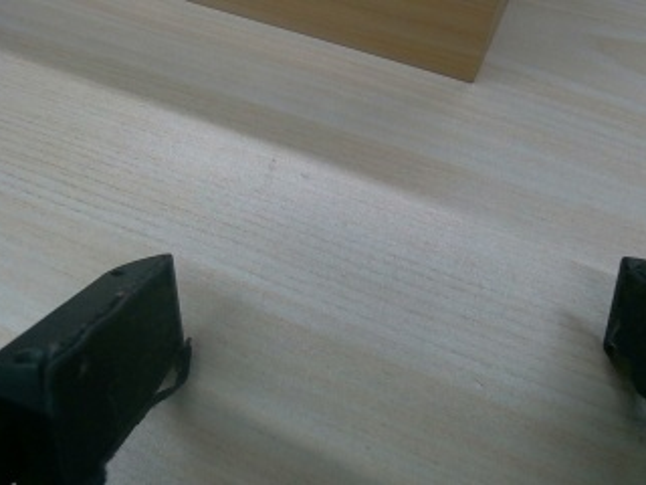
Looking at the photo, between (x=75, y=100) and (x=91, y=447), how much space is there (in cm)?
11.1

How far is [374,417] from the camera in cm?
9.0

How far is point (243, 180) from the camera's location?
11.9 centimetres

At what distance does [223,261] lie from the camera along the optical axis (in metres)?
0.11

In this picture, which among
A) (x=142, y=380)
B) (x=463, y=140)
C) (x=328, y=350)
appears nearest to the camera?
(x=142, y=380)

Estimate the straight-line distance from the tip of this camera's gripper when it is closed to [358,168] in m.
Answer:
0.03

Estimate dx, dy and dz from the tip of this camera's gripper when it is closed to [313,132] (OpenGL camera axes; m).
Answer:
(-0.019, 0.040, -0.014)

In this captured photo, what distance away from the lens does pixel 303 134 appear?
0.13m

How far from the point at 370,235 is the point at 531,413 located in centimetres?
5.4

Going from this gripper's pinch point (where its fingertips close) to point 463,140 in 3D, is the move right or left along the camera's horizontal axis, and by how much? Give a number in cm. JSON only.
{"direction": "right", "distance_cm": 2.3}

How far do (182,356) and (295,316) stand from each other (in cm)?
2.6

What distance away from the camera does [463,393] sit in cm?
9.1

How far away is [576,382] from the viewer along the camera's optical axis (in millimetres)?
91

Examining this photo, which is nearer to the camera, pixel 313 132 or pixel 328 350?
pixel 328 350

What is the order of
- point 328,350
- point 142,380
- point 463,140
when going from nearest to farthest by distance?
point 142,380
point 328,350
point 463,140

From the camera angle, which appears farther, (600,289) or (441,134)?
(441,134)

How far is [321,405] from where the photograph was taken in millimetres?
92

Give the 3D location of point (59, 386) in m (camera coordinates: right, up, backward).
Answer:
(-0.032, -0.018, -0.056)

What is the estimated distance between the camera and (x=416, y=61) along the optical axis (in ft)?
0.44

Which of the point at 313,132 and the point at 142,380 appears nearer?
the point at 142,380

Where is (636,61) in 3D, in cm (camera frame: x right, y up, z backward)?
(10.0, 5.8, -13.3)

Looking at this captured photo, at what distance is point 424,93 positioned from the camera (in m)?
0.13

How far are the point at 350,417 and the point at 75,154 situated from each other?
10.3 cm

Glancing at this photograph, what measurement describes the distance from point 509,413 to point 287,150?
0.281 feet

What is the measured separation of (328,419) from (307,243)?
0.136ft

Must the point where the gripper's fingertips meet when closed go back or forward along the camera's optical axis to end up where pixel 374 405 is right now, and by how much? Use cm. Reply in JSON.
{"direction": "back", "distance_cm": 2.0}

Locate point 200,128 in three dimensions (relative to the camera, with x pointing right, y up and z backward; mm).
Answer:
(-35, 33, -129)
